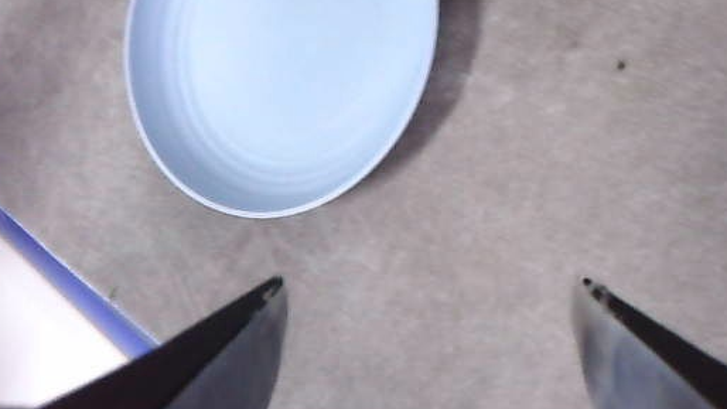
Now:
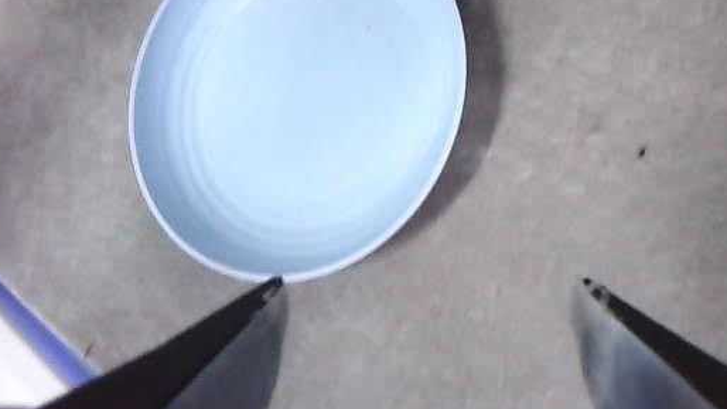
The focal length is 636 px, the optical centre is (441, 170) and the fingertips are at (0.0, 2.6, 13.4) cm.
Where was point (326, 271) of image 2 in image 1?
[317, 203]
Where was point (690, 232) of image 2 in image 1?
[674, 142]
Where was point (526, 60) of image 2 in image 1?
out of view
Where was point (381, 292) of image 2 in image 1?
[374, 223]
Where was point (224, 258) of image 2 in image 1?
[224, 198]
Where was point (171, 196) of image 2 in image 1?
[172, 143]
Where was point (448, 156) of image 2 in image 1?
[423, 89]
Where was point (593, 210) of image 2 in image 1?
[575, 127]
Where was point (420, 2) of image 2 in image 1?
out of view
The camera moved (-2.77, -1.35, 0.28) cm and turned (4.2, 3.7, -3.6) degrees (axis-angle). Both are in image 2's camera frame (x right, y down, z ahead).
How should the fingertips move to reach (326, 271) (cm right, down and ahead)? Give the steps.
Same point in image 1: (317, 203)
Lens distortion: small
With the camera's turn undone = (317, 203) rotated by (-4.2, -3.7, 3.6) degrees = (270, 241)
Shift in x = 270 - 326 = -56 px
Pixels from centre = 270 - 441 = -171 px
Depth = (focal length · move right - pixels from centre · move ahead) / shift = (636 · (-2.77) - (-171) · 0.28) / (-56) = (-1761.72 - (-47.88)) / (-56) = -1713.84 / (-56) = 30.6 cm
Right of the camera = (x - centre x) · depth / focal length = (326 - 441) · 30.6 / 636 = -5.5 cm
Down from the camera = (y - centre y) · depth / focal length = (271 - 170) · 30.6 / 636 = 4.9 cm
Offset = (right, down, depth) - fingertips = (-5.5, 4.9, 30.6) - (0.0, 2.6, 13.4) = (-5.5, 2.3, 17.2) cm
Would the fingertips close on that exact spot? no
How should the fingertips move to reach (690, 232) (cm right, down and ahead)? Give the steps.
Same point in image 1: (674, 142)
Lens distortion: small
With the camera's turn undone = (674, 142) rotated by (-4.2, -3.7, 3.6) degrees = (628, 202)
Shift in x = 628 - 690 = -62 px
Pixels from centre = 628 - 441 = 187 px
Depth = (focal length · move right - pixels from centre · move ahead) / shift = (636 · (-2.77) - 187 · 0.28) / (-62) = (-1761.72 - 52.36) / (-62) = -1814.08 / (-62) = 29.3 cm
Right of the camera = (x - centre x) · depth / focal length = (690 - 441) · 29.3 / 636 = 11.5 cm
Down from the camera = (y - centre y) · depth / focal length = (232 - 170) · 29.3 / 636 = 2.9 cm
Offset = (right, down, depth) - fingertips = (11.5, 2.9, 29.3) - (0.0, 2.6, 13.4) = (11.5, 0.3, 15.9) cm
Would the fingertips close on that exact spot? no
